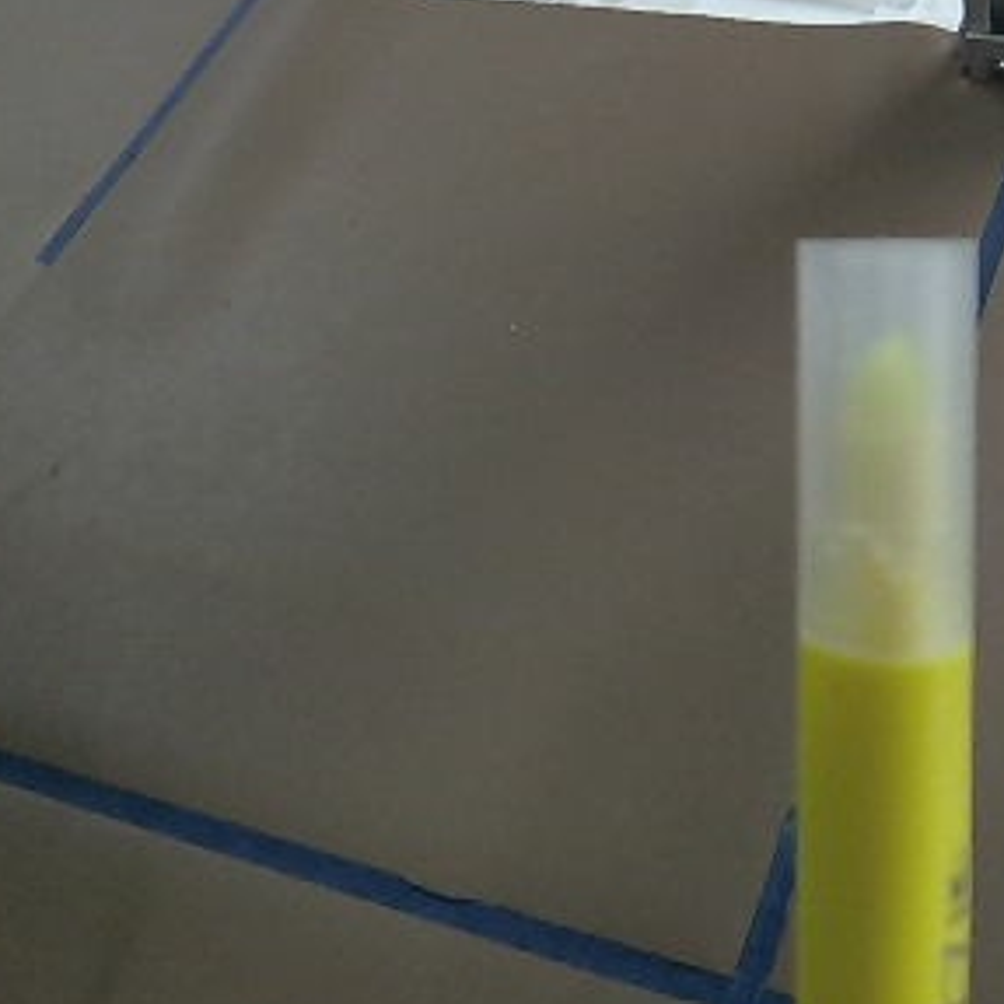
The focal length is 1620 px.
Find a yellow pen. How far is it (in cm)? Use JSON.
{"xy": [886, 306], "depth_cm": 12.4}
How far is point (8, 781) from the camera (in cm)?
53.1
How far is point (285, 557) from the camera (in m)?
0.569
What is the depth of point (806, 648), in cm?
12.6
